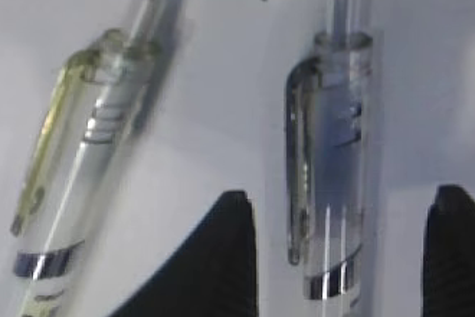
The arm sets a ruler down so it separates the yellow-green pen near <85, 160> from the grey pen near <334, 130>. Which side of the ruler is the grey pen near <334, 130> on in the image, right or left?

right

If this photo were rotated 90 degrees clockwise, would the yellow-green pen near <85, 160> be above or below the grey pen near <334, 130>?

above

